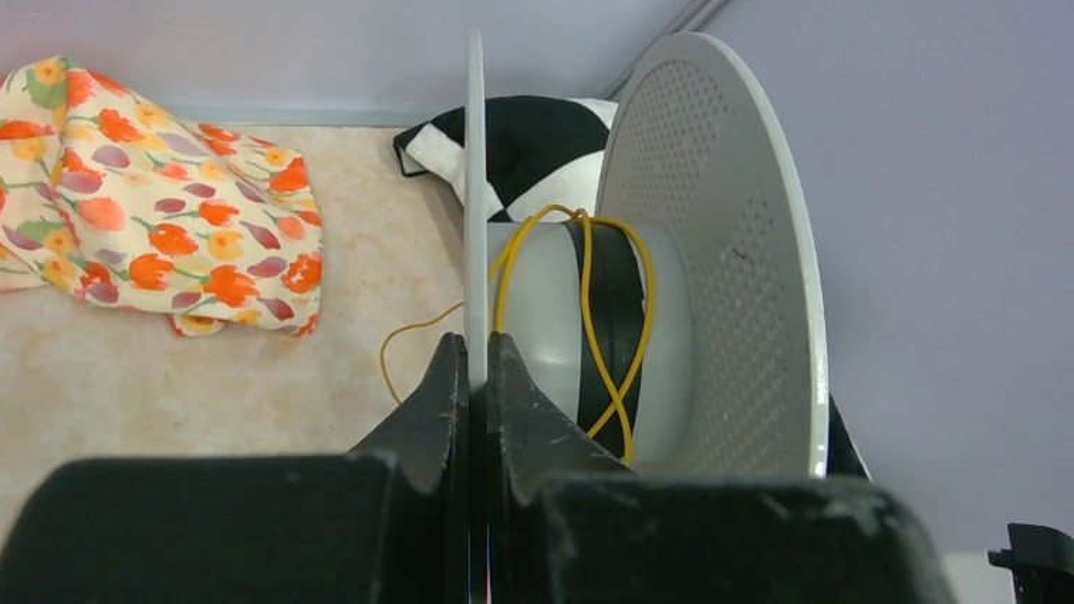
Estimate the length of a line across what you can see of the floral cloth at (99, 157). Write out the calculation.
True size ≈ 18.4 cm
Edges: (79, 299), (111, 80)
Apparent size = sqrt((111 - 79)^2 + (299 - 80)^2) = 221 px
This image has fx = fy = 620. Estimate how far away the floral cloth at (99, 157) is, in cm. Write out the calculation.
Distance from the camera = focal length * true size / apparent size = 620 * 18.4 / 221 = 51.6 cm
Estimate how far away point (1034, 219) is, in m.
0.615
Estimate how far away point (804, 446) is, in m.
0.116
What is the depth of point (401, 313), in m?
0.660
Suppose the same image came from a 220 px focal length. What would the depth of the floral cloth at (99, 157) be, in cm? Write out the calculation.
Distance from the camera = focal length * true size / apparent size = 220 * 18.4 / 221 = 18.3 cm
